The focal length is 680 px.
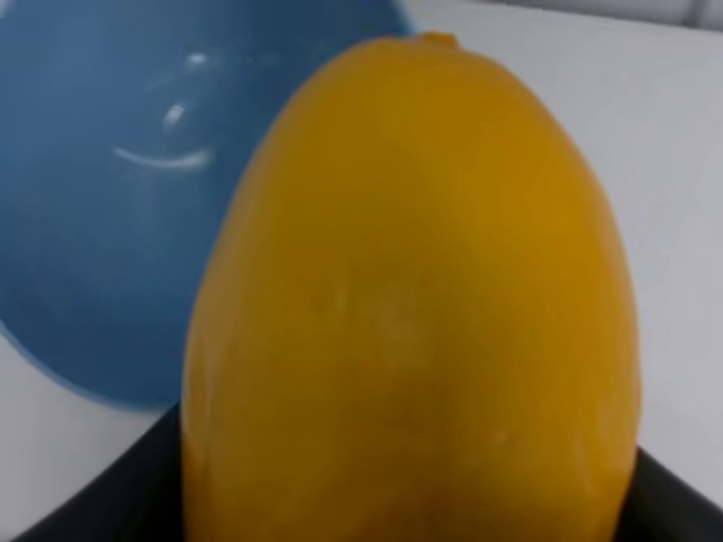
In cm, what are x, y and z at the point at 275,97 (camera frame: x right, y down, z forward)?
(-4.0, -8.4, 32.4)

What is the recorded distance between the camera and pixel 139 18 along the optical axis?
0.31 m

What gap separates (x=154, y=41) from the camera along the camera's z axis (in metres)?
0.32

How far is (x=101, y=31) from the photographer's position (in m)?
0.31

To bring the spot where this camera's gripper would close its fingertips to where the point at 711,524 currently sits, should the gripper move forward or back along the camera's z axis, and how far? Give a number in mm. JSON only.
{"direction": "back", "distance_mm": 41}

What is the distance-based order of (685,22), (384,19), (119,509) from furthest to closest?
(685,22)
(384,19)
(119,509)

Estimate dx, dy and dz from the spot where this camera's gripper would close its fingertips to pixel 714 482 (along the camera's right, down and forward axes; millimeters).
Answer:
(140, 53, 159)

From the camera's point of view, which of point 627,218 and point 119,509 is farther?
point 627,218

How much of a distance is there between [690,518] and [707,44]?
281mm

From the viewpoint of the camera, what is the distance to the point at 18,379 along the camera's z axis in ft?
1.24

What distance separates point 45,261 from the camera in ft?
1.01

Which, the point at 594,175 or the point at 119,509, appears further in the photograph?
the point at 594,175

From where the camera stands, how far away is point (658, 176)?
0.30 meters

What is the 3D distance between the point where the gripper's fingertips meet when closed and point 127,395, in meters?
0.17

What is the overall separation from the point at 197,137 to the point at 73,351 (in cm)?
11.8

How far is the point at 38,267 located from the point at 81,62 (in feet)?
0.31

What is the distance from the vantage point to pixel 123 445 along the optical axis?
14.07 inches

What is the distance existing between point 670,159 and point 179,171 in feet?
0.75

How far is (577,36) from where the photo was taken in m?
0.32

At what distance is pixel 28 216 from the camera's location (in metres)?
0.31

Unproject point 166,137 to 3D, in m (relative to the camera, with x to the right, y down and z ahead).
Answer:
(-0.094, -0.068, 0.336)

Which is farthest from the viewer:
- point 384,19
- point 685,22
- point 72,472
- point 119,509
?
point 72,472

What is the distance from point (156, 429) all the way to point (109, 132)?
0.858 feet

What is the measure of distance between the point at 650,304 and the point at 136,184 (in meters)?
0.24

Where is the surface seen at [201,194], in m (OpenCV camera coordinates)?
(-0.077, -0.040, 0.335)

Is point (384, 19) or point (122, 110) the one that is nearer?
point (384, 19)

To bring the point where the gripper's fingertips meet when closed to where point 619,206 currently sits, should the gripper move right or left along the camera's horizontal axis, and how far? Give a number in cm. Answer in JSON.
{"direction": "right", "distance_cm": 11.0}
